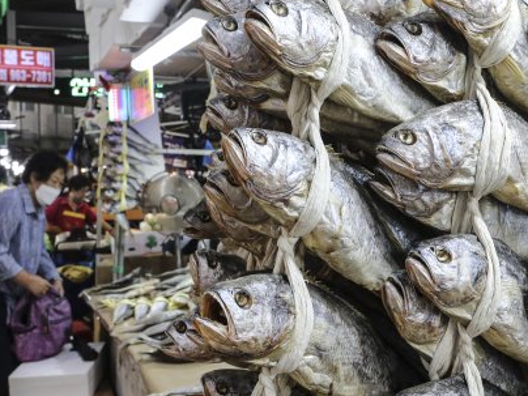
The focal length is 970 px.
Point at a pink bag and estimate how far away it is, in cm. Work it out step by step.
Pixel: (39, 326)
Edges: (21, 361), (56, 294)
Apparent size = sqrt((56 - 21)**2 + (361 - 294)**2) = 76 px
Actual size ~ 37.0 cm
Depth = focal length * actual size / apparent size = 970 * 37.0 / 76 = 472.2 cm
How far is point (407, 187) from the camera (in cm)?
236.6
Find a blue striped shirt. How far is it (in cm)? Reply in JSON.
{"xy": [5, 250], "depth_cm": 458.5}
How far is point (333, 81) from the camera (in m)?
2.33
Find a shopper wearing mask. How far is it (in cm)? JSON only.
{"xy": [8, 280], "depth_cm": 468.5}
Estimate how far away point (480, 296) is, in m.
2.36
